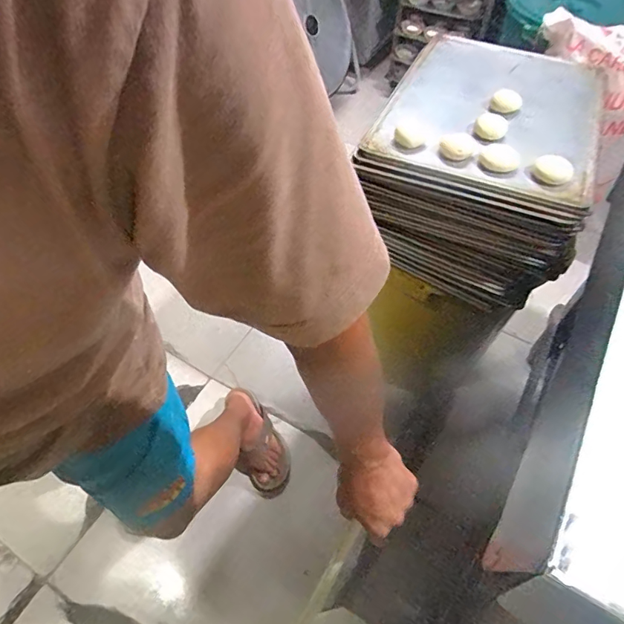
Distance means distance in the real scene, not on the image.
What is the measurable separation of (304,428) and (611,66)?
1.208 m

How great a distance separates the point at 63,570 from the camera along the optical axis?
1.009m

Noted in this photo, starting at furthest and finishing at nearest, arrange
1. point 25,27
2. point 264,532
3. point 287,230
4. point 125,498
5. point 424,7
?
point 424,7 > point 264,532 > point 125,498 > point 287,230 > point 25,27

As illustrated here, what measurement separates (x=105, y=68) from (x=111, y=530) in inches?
46.45

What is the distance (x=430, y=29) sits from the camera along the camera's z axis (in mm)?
1672

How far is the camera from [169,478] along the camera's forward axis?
596mm

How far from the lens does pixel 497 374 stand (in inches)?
48.29

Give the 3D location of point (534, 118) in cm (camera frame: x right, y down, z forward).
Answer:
(38.5, -33.5, 77.4)

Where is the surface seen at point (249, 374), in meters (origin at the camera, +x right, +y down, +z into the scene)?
(-0.175, 0.175, 1.257)

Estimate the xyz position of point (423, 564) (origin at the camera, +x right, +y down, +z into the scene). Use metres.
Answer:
(0.247, 0.557, 0.986)

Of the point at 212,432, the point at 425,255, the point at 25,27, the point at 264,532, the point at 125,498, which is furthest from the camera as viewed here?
the point at 264,532

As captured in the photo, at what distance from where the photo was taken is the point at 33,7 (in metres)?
0.104

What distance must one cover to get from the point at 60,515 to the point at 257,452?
491mm

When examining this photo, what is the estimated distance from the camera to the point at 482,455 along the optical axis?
1049 millimetres

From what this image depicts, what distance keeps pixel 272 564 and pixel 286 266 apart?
1.010m

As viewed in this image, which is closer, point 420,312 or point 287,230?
point 287,230

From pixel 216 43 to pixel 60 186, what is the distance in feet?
0.219

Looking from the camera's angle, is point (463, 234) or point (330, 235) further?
point (463, 234)

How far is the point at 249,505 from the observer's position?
3.584ft

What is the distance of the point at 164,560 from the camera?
40.40 inches

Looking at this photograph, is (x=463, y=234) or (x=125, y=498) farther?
(x=463, y=234)

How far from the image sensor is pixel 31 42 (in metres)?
0.109

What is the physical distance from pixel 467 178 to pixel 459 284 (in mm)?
183
